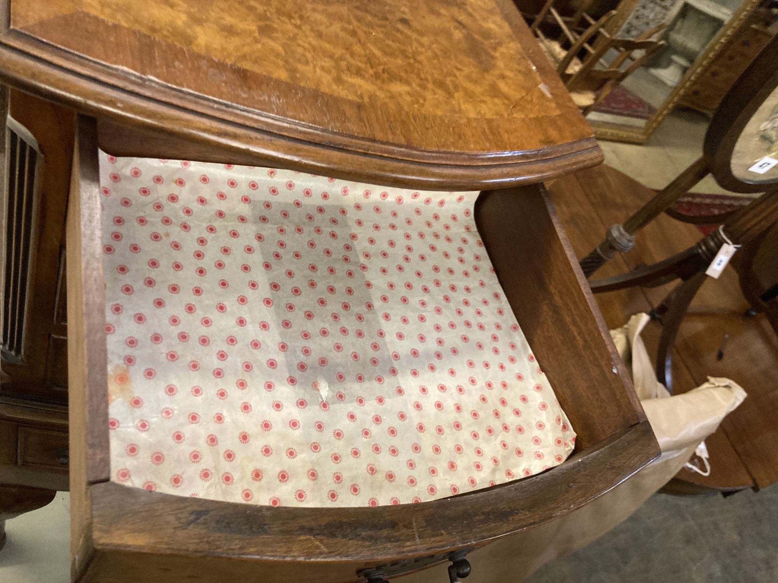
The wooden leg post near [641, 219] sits 44.1 inches from the camera.
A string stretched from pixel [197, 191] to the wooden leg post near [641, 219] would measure 27.9 inches.
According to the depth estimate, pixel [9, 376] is 29.4 inches from the camera.
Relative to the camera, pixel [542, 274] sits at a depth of 31.0 inches.
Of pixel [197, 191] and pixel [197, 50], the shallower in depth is pixel [197, 50].
